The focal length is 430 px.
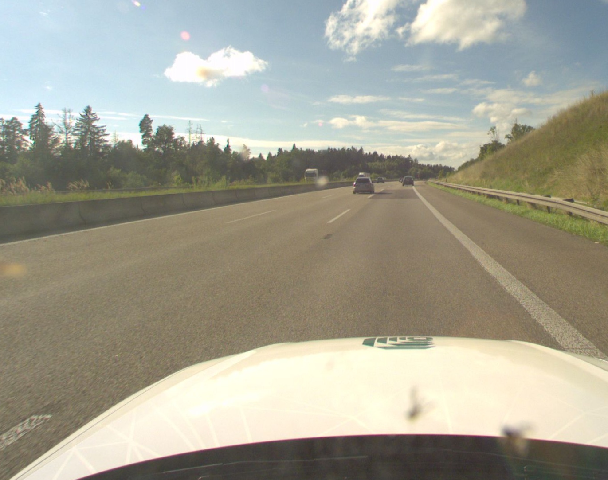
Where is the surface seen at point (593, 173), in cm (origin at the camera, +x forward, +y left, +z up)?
(1643, -1249, 270)

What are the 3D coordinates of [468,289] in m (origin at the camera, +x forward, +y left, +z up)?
(5.67, -2.24, -0.68)

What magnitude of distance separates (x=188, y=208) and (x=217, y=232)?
1090cm

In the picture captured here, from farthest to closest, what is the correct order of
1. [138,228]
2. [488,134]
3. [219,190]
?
[488,134] > [219,190] > [138,228]

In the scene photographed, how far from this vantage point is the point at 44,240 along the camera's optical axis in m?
12.8

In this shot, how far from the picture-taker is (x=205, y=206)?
25242 millimetres

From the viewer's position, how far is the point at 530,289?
5414mm

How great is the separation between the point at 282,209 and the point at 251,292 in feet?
51.4

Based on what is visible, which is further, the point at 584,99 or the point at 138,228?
the point at 584,99

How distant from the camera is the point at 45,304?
634cm

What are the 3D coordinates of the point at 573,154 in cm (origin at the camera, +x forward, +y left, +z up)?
(2332, -1643, 500)

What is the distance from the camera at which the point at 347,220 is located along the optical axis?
15.2 metres

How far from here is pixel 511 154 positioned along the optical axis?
136 feet

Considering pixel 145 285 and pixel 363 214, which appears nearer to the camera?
pixel 145 285

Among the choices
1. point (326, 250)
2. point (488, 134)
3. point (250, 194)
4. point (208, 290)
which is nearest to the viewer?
point (208, 290)

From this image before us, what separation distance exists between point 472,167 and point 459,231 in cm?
4202

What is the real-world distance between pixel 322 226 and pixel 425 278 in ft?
25.4

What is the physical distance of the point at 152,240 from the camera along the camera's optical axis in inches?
475

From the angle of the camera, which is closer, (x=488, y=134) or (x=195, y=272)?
(x=195, y=272)

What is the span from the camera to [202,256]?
9334 mm

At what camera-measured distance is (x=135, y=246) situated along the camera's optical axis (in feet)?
36.3

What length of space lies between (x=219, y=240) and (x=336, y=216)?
652cm

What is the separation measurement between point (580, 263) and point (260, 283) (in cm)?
525
